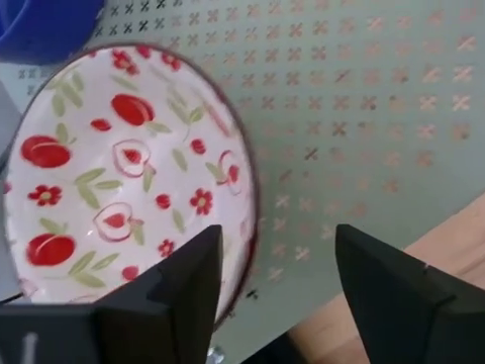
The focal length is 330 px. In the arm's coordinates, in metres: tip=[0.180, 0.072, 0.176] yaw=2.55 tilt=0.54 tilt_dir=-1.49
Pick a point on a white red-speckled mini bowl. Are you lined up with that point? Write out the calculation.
White red-speckled mini bowl: pixel (122, 187)
Going straight down, the gripper lands at: (310, 231)
Gap right in the picture: about -0.081 m
Gap up in the picture: about 0.022 m
Picture right, in the arm's axes = (cos(yaw), sin(yaw)) = (cos(2.55), sin(2.55)) = (-0.830, 0.558)
Picture up, in the arm's axes = (-sin(yaw), cos(yaw)) = (-0.558, -0.830)
Move = gap right * picture right + gap up * picture up = -0.081 * (-0.830, 0.558) + 0.022 * (-0.558, -0.830) = (0.055, -0.063) m
Goal = tip + move = (0.180, 0.072) + (0.055, -0.063) = (0.235, 0.009) m
Distance to move = sqrt(0.055^2 + (-0.063)^2) = 0.084 m
Lined up (within 0.02 m)? 0.084 >= 0.02, so no
